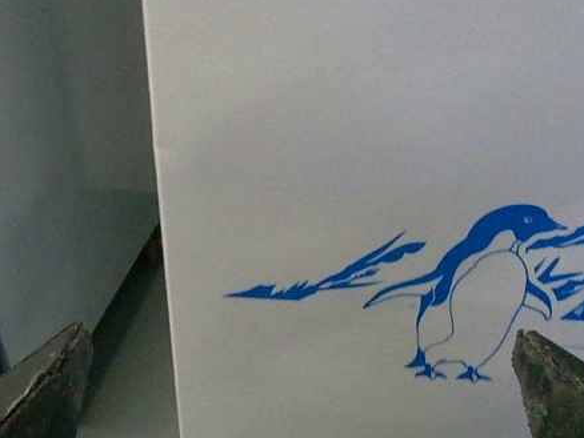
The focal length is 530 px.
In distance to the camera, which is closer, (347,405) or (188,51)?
(188,51)

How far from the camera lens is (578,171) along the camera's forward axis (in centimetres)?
22.7

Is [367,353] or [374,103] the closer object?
[374,103]

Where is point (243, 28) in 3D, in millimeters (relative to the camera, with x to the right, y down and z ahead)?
(-19, -73, 204)

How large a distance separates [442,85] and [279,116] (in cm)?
6.5

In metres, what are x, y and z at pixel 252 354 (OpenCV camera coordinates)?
(-0.022, 0.074, 0.288)

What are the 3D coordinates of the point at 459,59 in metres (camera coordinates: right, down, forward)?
(0.063, -0.061, 0.208)

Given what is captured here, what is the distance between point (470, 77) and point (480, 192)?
1.97 inches

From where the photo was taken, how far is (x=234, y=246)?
0.830 ft

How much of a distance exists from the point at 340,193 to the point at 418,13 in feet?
0.254

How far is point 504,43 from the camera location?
0.205 m

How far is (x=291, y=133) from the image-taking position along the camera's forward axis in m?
0.221

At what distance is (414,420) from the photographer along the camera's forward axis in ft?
1.001

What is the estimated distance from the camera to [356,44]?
0.676ft

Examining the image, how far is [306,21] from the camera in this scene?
20.2cm

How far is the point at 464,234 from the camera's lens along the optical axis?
244mm

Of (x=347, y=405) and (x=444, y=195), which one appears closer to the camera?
(x=444, y=195)

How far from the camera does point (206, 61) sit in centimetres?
21.0

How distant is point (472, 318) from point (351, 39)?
5.92 inches

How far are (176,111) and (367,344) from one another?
0.153 metres

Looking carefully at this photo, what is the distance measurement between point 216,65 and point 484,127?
0.109 meters
